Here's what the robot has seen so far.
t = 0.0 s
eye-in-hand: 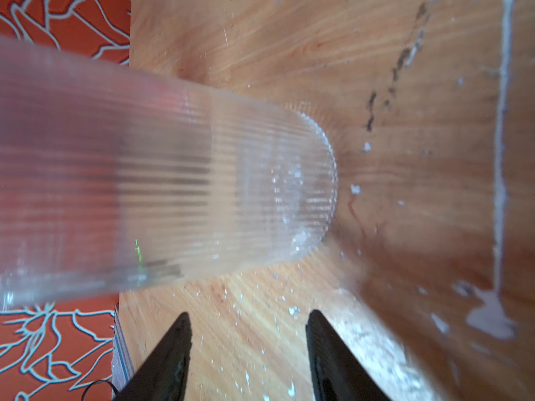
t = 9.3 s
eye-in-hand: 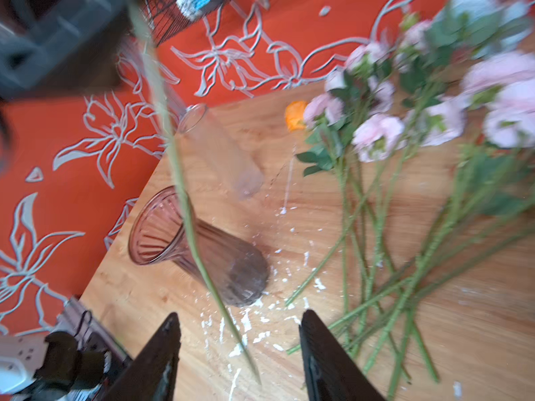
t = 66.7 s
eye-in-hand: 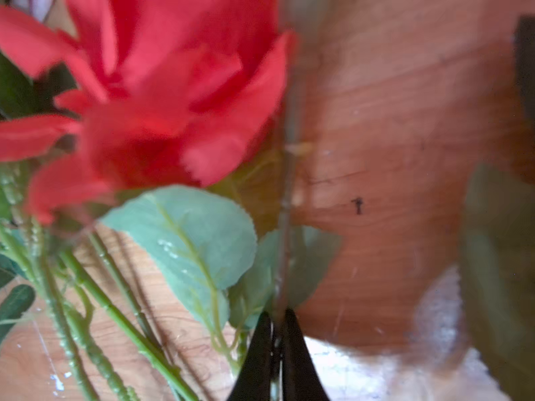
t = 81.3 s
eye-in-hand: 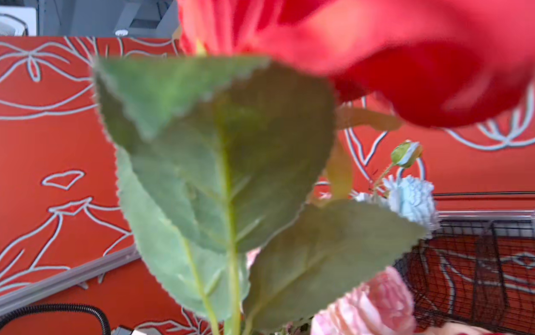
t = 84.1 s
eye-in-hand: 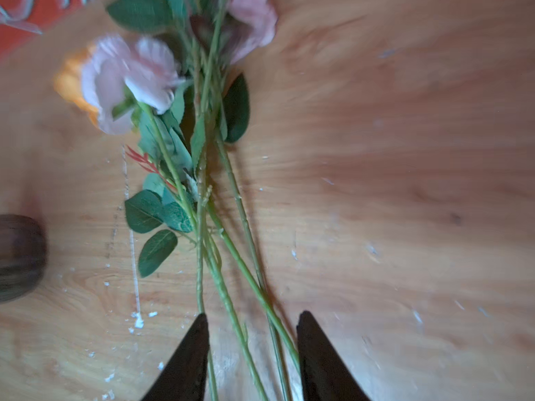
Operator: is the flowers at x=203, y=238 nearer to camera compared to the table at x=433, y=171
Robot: no
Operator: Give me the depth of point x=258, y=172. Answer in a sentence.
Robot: Its depth is about 183 millimetres.
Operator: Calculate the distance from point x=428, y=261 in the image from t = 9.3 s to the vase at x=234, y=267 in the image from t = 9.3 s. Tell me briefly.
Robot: 240 millimetres
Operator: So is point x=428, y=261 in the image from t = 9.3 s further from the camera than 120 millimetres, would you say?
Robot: yes
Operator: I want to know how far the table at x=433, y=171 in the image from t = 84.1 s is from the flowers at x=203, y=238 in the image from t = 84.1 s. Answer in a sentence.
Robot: I get 157 millimetres.
